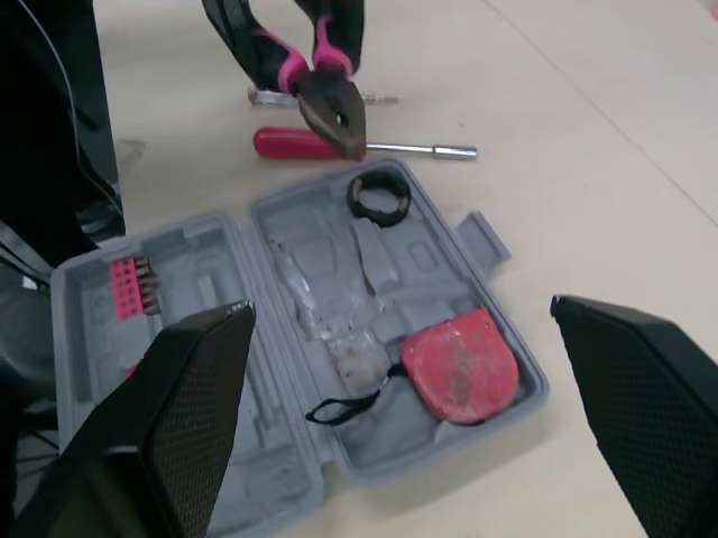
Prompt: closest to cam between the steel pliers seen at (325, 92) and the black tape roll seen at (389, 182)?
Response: The steel pliers.

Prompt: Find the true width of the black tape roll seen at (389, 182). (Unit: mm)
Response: 45 mm.

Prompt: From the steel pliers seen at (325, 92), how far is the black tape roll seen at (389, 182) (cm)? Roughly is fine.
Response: 13 cm.

